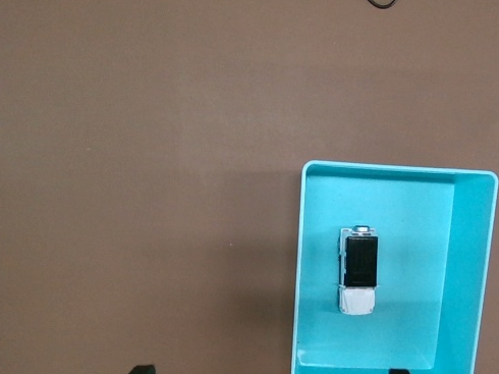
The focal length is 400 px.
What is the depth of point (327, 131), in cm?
55.8
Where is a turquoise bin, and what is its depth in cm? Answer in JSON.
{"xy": [432, 215], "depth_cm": 58.3}
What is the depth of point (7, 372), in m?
0.586
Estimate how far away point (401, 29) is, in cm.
54.1
